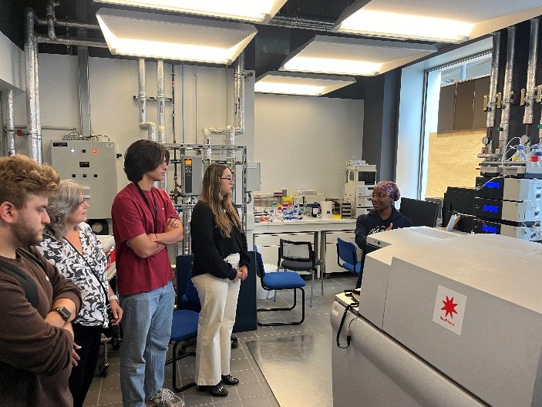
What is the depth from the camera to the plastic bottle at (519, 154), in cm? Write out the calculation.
Opposite edges: (519, 145), (519, 161)
Real size across the line of sight ~ 14.0 cm
Apparent size = 161 - 145 = 16 px
Focal length ~ 380 px
Depth = focal length * real size / apparent size = 380 * 14.0 / 16 = 332.5 cm
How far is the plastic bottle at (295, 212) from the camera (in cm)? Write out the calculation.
Opposite edges: (295, 204), (295, 220)
Real size across the line of sight ~ 23.3 cm
Apparent size = 220 - 204 = 16 px
Depth = focal length * real size / apparent size = 380 * 23.3 / 16 = 553.4 cm
